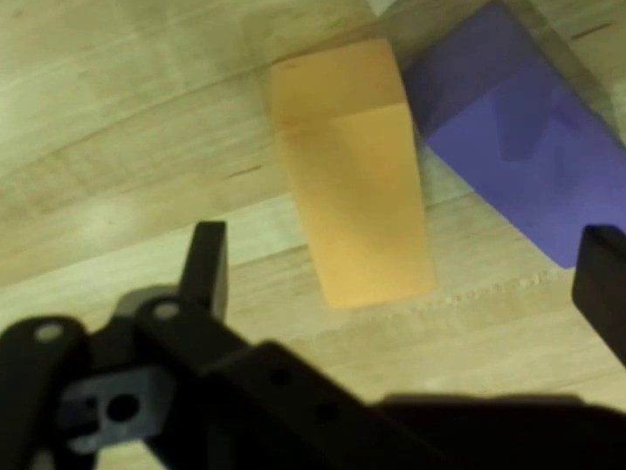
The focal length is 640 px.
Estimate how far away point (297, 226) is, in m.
0.241
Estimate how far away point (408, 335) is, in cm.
27.6
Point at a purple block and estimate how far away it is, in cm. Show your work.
Location: (509, 127)
Opposite edges: (478, 192), (582, 103)
Size in pixels = sqrt((582 - 478)**2 + (192 - 103)**2) = 137 px
True size ~ 3.6 cm
Depth = focal length * true size / size in pixels = 640 * 3.6 / 137 = 16.8 cm
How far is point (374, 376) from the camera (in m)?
0.294
